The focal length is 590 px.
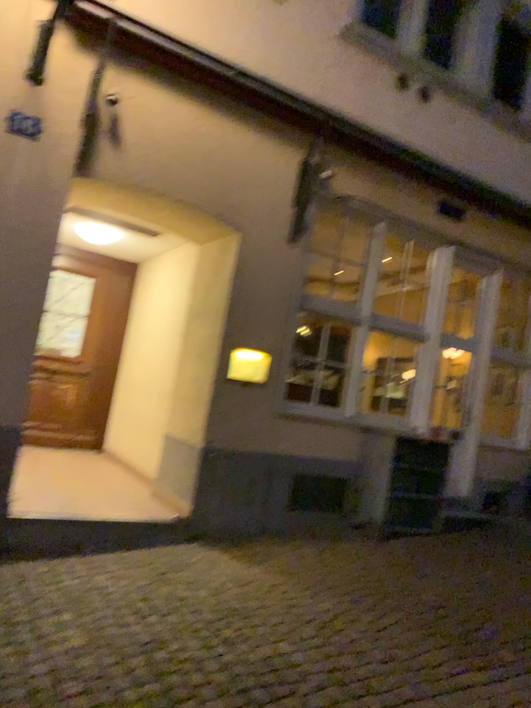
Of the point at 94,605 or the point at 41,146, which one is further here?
the point at 41,146

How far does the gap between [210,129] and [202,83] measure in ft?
1.14

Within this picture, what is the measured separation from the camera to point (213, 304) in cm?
488

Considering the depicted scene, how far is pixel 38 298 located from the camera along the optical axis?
163 inches

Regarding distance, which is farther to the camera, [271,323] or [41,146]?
[271,323]

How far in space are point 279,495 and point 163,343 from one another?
5.24 ft

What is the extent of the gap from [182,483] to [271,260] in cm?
198

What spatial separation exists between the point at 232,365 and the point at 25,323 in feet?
5.37

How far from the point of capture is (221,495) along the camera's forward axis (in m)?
4.83

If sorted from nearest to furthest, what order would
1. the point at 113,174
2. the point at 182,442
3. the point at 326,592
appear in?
the point at 326,592
the point at 113,174
the point at 182,442

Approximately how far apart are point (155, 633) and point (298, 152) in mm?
3765

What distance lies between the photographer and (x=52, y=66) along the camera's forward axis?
4.07 m

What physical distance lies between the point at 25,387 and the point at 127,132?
6.57 feet

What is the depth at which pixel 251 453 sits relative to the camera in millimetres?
4895

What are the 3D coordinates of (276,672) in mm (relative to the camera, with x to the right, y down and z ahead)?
(52, 1403, 2537)

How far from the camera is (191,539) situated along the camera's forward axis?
15.1 feet

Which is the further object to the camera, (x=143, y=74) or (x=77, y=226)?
(x=77, y=226)

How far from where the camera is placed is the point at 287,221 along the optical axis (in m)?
4.97

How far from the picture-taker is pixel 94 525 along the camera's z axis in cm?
429

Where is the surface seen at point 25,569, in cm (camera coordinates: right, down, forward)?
(-136, 126, 333)

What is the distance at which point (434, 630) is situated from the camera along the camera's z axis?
3191 mm

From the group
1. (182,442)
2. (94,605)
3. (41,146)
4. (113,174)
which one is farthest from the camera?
(182,442)

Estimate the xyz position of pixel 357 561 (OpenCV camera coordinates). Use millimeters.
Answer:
(678, 1581, 4328)
